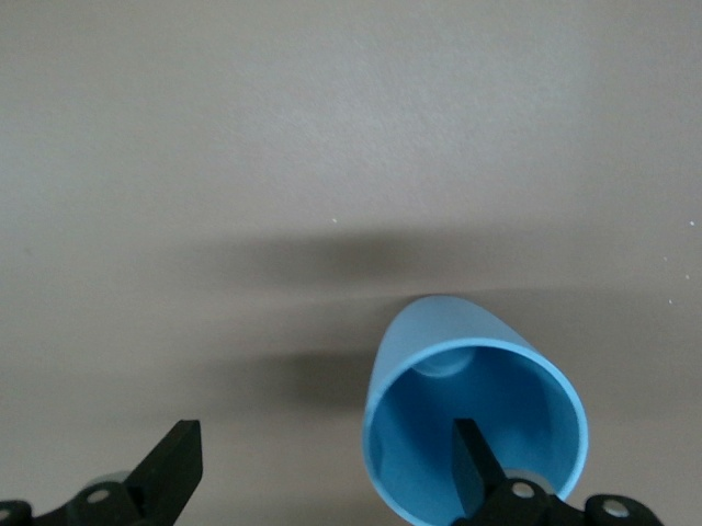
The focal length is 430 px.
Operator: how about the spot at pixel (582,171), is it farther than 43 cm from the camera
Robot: No
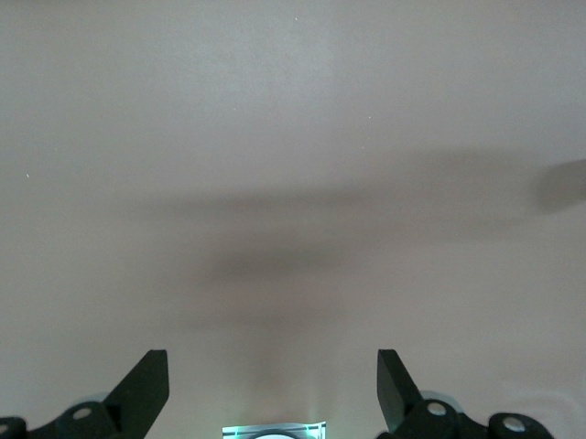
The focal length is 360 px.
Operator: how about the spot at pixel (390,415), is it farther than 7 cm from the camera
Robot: Yes
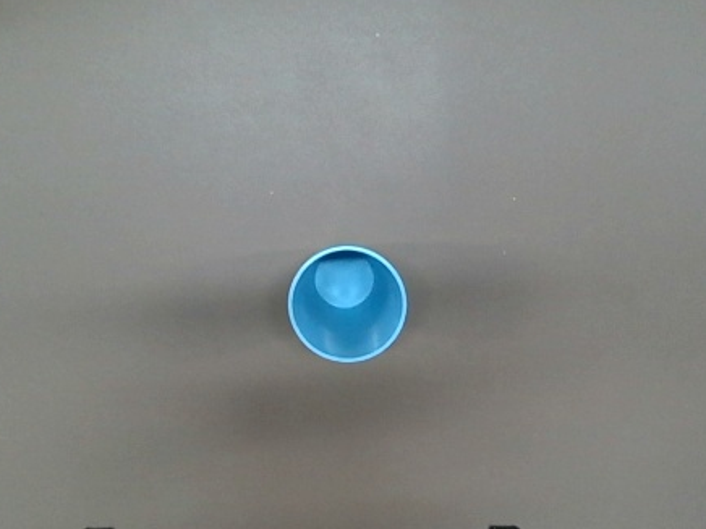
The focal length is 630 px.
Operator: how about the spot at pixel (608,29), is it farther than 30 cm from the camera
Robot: Yes
